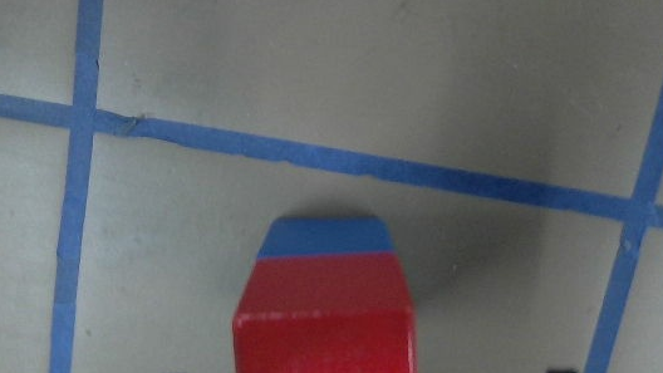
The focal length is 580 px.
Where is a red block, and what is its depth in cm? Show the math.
Location: (324, 325)
Edges: (238, 369), (413, 361)
Span in pixels = sqrt((413 - 238)^2 + (369 - 361)^2) = 175 px
Physical span: about 4.7 cm
Distance = focal length * physical span / span in pixels = 580 * 4.7 / 175 = 15.6 cm
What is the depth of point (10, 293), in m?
0.26
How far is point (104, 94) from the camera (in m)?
0.24
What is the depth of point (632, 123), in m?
0.24
